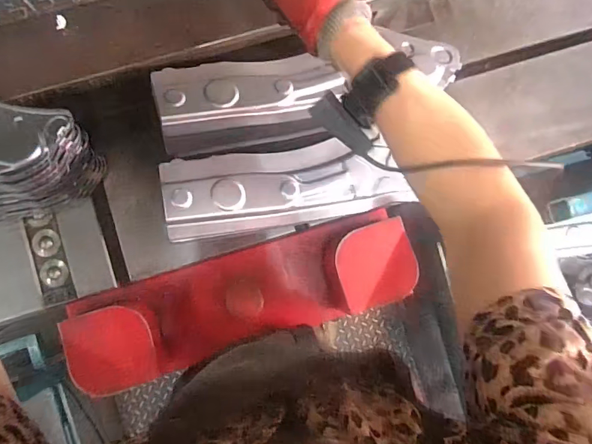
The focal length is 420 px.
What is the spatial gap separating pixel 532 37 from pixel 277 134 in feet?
1.76

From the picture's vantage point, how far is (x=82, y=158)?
0.55 m

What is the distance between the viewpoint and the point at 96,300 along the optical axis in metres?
0.62

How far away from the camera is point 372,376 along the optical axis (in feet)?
1.14

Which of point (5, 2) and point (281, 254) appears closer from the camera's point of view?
point (5, 2)

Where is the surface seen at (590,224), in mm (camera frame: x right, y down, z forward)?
(699, 7, 1074)

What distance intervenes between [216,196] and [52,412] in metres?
0.80

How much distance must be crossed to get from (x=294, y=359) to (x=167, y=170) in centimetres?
29.2

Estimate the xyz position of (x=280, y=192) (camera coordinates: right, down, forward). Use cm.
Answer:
(-2.2, -3.8, 55.5)

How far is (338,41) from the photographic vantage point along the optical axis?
0.37 metres

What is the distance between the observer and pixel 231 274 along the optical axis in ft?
2.20

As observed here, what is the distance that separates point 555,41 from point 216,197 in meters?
0.69

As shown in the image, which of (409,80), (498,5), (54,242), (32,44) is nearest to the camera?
(409,80)

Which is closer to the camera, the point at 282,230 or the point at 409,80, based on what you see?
the point at 409,80

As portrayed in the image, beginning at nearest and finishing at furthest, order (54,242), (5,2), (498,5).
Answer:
(5,2)
(54,242)
(498,5)

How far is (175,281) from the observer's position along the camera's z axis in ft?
2.13

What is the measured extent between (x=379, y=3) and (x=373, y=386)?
55.0cm

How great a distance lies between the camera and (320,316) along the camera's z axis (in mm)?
670

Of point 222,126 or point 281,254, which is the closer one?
point 222,126

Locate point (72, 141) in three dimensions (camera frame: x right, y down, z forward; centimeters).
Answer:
(-27.1, -9.8, 49.0)

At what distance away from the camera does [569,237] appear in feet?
3.52

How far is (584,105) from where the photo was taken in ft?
2.51

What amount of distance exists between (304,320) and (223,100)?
353 millimetres
